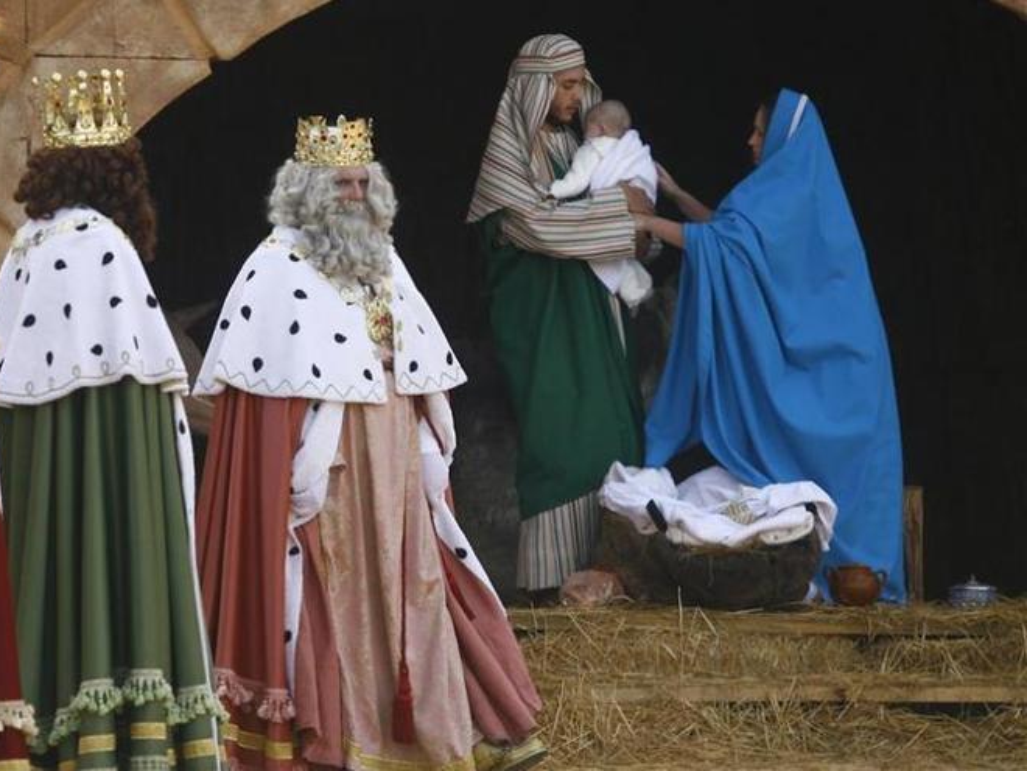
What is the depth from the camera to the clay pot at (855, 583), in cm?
1789.3
